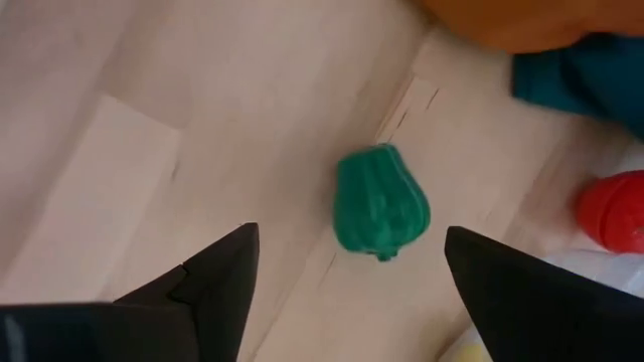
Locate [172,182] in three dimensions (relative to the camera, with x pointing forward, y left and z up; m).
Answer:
(0.175, 0.079, 0.001)

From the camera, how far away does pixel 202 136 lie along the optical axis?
17.5 cm

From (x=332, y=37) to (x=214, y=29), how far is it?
0.063 meters

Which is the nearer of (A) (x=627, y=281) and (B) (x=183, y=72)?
(B) (x=183, y=72)

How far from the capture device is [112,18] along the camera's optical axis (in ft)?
0.525

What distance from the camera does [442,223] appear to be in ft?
0.684

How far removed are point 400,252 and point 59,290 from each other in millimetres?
191

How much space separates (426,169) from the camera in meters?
0.202

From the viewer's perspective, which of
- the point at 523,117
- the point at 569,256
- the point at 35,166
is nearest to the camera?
the point at 35,166

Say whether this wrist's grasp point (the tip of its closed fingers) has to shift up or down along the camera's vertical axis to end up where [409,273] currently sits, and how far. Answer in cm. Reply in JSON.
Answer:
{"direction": "down", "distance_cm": 3.7}

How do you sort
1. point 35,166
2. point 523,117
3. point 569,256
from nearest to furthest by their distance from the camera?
point 35,166 < point 523,117 < point 569,256

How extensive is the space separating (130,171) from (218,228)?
5.4 cm

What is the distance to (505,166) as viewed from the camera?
0.213m

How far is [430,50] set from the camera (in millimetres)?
193

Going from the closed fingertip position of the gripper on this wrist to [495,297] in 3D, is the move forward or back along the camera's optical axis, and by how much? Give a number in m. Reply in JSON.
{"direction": "back", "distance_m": 0.025}

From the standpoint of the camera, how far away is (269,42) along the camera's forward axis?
176mm

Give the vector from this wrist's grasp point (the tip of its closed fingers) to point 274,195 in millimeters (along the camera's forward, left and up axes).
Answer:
(77, 37, 13)

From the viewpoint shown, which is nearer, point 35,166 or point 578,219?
point 35,166

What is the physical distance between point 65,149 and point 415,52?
0.640 feet

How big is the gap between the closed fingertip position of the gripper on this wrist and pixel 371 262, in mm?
100

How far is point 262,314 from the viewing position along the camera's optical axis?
193 millimetres

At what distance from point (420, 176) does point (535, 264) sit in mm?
127

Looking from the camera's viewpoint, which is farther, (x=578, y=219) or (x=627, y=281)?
(x=627, y=281)

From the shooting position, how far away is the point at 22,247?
0.164 metres

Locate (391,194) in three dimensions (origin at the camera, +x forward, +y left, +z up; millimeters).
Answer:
(159, -34, -5)

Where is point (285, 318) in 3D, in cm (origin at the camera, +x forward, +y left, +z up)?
(19.6, 2.1, -8.0)
